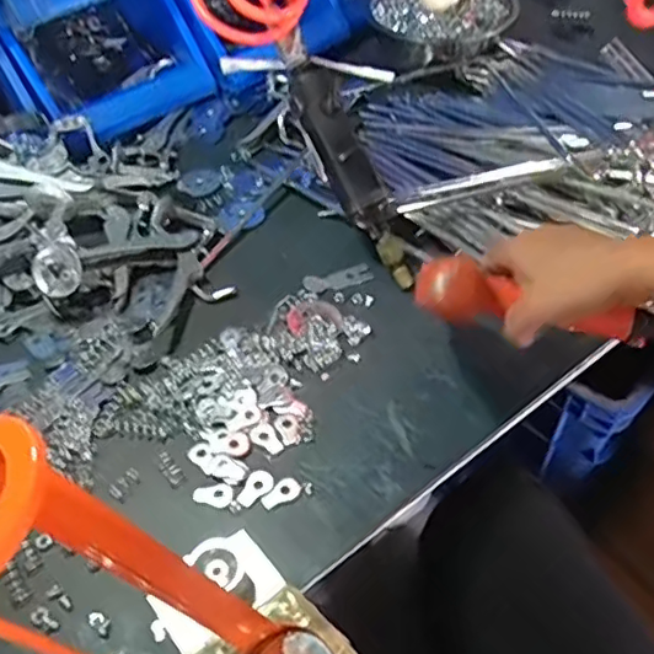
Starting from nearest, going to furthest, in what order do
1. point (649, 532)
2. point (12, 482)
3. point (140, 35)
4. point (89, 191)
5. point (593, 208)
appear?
point (12, 482) < point (593, 208) < point (89, 191) < point (649, 532) < point (140, 35)

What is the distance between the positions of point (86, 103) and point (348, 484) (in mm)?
582

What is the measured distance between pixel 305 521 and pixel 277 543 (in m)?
0.024

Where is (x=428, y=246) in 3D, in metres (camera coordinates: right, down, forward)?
(0.099, -0.078, 0.675)

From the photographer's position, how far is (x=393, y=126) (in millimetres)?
755

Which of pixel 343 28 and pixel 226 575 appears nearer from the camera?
pixel 226 575

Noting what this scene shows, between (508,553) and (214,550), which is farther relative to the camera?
(508,553)

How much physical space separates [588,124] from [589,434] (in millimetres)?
353

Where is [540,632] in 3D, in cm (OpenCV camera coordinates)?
(15.8, 22.7, 51.5)

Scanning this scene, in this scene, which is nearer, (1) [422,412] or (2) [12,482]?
(2) [12,482]

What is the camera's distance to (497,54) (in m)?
0.847

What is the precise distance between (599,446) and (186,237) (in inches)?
20.13

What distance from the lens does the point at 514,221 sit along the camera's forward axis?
0.614 metres

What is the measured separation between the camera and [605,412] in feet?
2.402

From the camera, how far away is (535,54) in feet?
2.693

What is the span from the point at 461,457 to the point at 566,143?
30.3cm

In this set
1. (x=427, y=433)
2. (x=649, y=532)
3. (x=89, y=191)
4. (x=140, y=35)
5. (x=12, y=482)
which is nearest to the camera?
(x=12, y=482)

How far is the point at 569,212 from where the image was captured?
0.605 m

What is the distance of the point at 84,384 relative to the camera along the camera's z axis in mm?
557

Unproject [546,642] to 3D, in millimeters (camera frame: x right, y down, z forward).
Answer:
(162, 233, 512)

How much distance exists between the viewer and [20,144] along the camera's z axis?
0.723 m

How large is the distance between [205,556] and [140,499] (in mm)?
81

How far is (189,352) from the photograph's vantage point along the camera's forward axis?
1.909 feet
